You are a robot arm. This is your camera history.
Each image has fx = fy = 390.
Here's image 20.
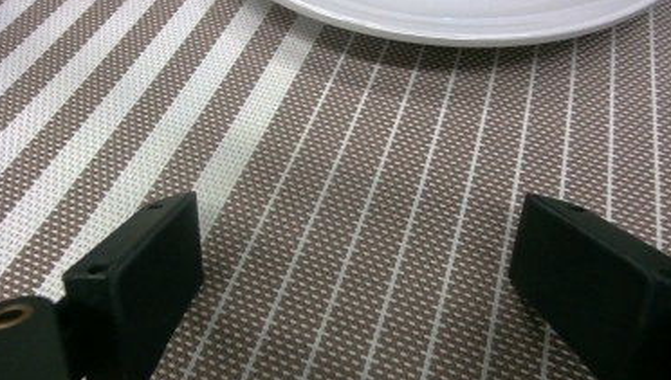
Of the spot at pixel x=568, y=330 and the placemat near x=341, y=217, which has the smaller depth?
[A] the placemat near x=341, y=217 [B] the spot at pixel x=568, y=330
B
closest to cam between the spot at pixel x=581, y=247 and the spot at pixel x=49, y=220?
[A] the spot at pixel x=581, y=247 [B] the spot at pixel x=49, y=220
A
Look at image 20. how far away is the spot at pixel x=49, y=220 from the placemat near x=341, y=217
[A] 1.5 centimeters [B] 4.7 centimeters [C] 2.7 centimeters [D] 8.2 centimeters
D
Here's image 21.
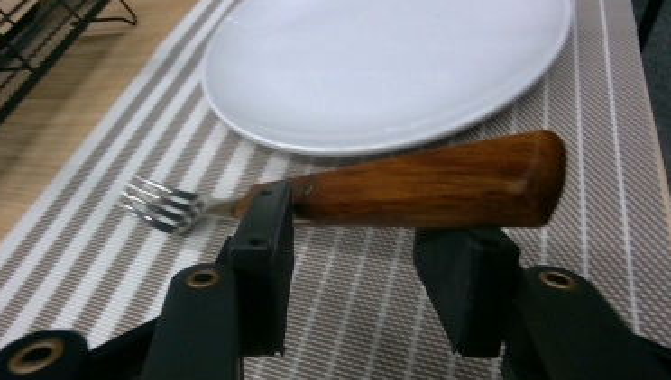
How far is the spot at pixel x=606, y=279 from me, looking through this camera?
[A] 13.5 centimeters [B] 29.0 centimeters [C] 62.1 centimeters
A
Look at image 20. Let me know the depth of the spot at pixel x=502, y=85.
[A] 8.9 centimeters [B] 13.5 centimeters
B
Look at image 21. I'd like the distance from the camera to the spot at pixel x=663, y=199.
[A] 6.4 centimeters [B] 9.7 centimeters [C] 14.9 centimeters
C
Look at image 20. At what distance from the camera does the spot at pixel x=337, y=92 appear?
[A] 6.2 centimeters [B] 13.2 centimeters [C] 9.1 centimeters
B
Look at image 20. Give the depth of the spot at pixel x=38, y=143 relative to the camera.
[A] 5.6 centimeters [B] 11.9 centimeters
B
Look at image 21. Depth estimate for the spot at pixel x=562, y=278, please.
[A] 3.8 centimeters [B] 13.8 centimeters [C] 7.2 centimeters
C
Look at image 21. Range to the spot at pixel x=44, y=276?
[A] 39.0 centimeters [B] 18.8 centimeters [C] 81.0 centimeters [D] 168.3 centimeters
B
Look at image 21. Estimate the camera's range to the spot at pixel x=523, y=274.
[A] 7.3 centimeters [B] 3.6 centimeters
A
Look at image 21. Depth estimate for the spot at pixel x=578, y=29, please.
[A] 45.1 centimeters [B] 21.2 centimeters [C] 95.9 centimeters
B
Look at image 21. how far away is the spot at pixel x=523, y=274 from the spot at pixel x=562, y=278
0.6 centimeters
